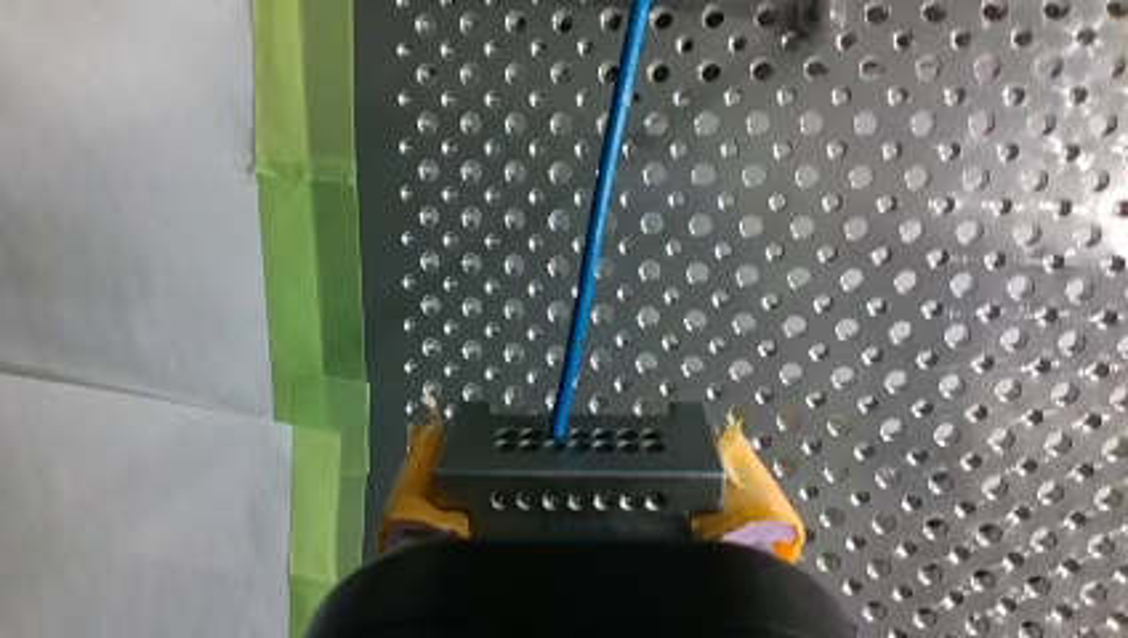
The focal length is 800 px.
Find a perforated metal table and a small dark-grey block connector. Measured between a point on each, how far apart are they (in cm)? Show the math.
Perforated metal table: at (935, 330), depth ≈ 31.3 cm
Small dark-grey block connector: at (586, 453), depth ≈ 11.6 cm
Gap in the image plane ≈ 14.2 cm
Depth gap = 31.3 - 11.6 = 19.7 cm
Distance = √(gap in the image plane² + depth gap²) = √(14.2² + 19.7²) = 24.3 cm
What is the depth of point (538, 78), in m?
0.33
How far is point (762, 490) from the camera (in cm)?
11.8
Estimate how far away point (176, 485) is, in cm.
42.5
